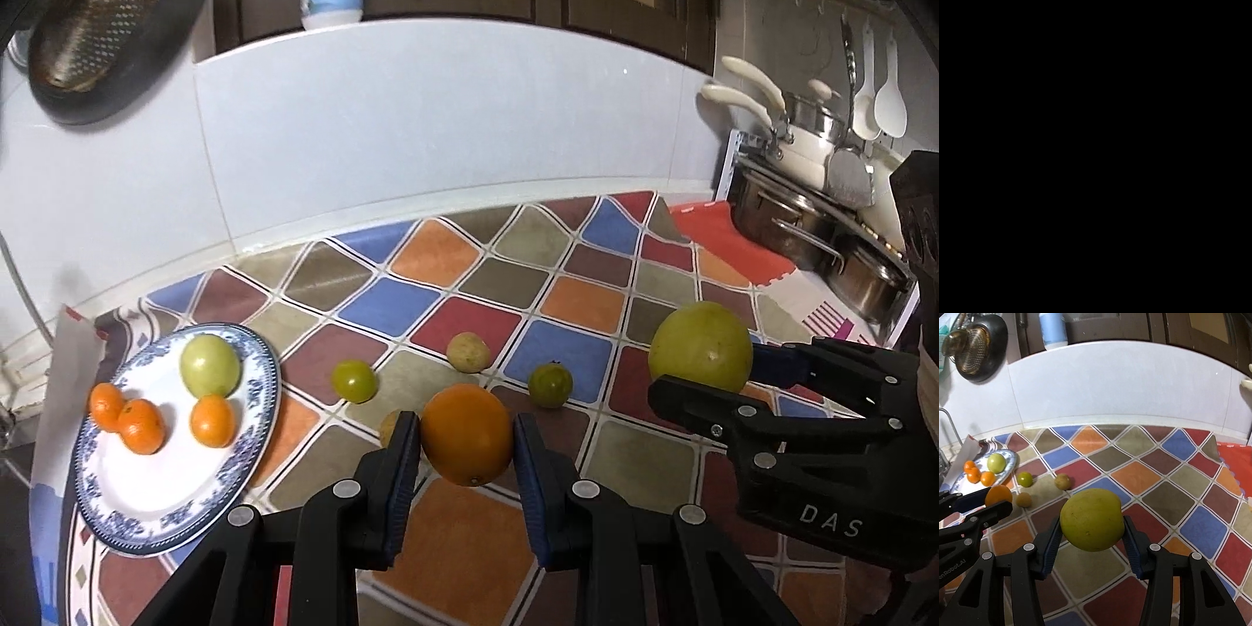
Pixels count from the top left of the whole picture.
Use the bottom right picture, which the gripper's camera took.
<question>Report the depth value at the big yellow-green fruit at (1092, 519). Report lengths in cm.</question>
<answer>8.3 centimeters</answer>
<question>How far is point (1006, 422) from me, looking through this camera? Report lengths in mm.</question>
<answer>383 millimeters</answer>
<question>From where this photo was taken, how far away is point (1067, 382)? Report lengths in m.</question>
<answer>0.301 meters</answer>
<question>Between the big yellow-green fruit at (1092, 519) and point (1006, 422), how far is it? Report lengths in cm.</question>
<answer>44.2 centimeters</answer>
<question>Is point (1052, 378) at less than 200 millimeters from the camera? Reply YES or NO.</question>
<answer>NO</answer>
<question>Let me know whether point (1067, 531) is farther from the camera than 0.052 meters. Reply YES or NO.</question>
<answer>YES</answer>
